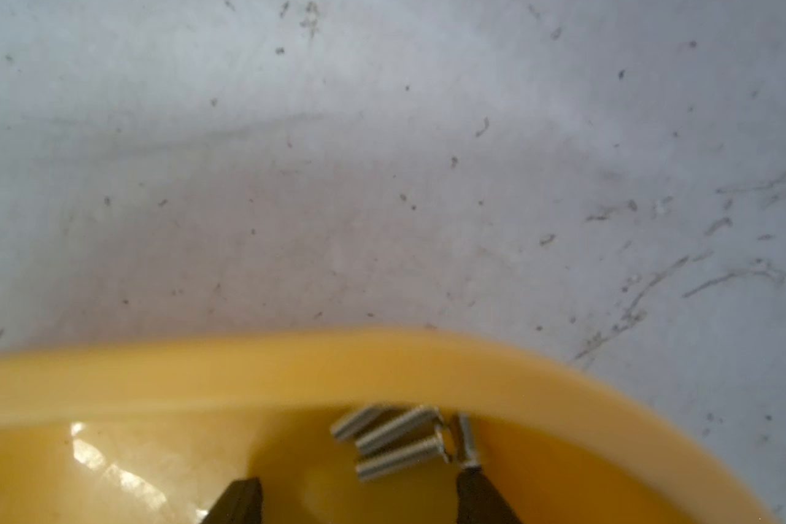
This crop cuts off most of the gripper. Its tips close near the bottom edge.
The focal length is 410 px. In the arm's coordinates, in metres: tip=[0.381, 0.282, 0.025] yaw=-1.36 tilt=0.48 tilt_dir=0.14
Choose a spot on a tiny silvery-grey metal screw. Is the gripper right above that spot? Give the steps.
Tiny silvery-grey metal screw: pixel (422, 414)
Spot straight below the gripper: (357, 489)
Gap right in the picture ≈ 0.015 m
Gap up in the picture ≈ 0.017 m
Picture right, in the arm's axes = (cos(yaw), sin(yaw)) = (cos(-1.36), sin(-1.36)) = (0.209, -0.978)
Picture up, in the arm's axes = (-sin(yaw), cos(yaw)) = (0.978, 0.209)
Move = gap right × picture right + gap up × picture up = 0.015 × (0.209, -0.978) + 0.017 × (0.978, 0.209) = (0.020, -0.011) m
Target = tip + move = (0.381, 0.282) + (0.020, -0.011) = (0.401, 0.271) m
Length of the move = √(0.020² + (-0.011)²) = 0.023 m
Lined up (within 0.02 m)? 0.023 ≥ 0.02, so no
